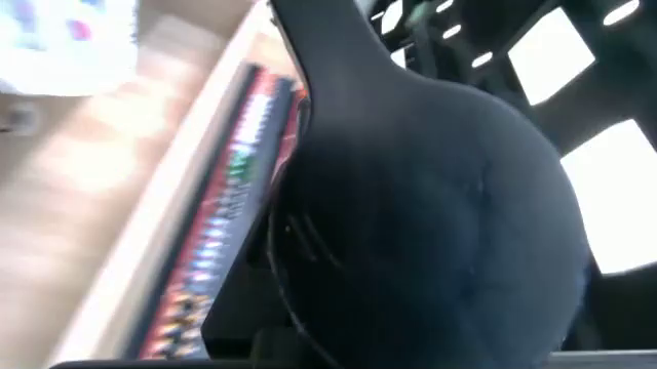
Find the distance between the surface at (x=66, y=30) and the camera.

49.7 centimeters

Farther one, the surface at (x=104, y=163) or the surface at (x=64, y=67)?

the surface at (x=104, y=163)

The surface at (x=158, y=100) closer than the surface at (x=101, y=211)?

no

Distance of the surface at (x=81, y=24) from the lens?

50.1 centimeters

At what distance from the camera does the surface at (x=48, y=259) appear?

49.5 centimeters

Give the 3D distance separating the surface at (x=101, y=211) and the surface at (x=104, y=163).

10.0 centimeters

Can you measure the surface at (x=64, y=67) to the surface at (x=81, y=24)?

8.2 centimeters

